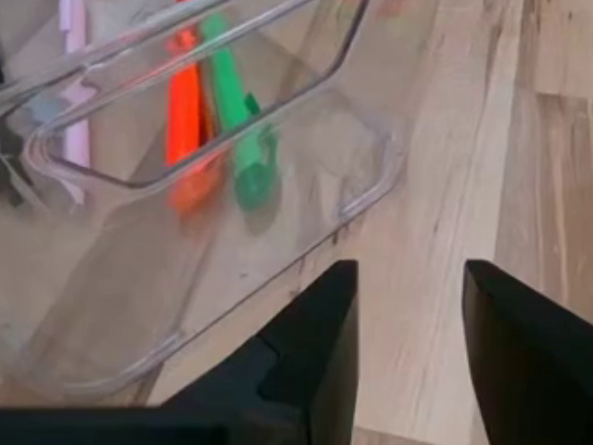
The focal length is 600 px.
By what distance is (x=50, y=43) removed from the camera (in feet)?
0.940

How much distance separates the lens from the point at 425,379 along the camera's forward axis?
0.169 meters

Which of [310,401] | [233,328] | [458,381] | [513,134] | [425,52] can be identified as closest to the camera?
[310,401]

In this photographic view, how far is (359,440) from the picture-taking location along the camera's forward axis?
0.162m

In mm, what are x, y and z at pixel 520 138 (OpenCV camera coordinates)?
(86, -32, 217)

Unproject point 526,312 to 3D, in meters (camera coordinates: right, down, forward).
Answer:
(0.032, 0.012, 0.080)

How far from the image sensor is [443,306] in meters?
0.181

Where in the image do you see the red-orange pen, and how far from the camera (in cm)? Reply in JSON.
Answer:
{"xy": [185, 90], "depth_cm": 24.1}

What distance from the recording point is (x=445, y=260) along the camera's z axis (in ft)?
0.627

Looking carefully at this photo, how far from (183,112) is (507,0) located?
0.530 feet

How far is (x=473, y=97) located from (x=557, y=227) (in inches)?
2.70

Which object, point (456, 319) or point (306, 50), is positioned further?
point (306, 50)

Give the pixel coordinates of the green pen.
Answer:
(242, 118)

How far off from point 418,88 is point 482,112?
2.9 centimetres

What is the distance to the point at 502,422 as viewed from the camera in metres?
0.085

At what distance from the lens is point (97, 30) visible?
29.0cm

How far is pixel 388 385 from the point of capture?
17.0cm

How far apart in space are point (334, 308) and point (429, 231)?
121 mm

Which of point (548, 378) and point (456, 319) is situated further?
point (456, 319)
